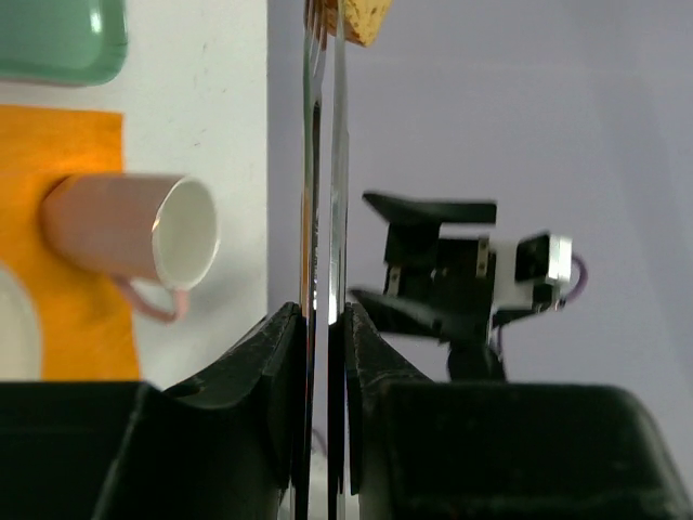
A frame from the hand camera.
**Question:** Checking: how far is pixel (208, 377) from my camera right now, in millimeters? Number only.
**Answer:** 82

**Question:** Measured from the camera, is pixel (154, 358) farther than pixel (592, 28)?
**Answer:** No.

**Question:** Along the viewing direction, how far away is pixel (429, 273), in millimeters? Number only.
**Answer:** 398

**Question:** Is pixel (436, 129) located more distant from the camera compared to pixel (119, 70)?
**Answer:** Yes.

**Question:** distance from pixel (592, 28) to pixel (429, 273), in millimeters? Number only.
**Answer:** 451

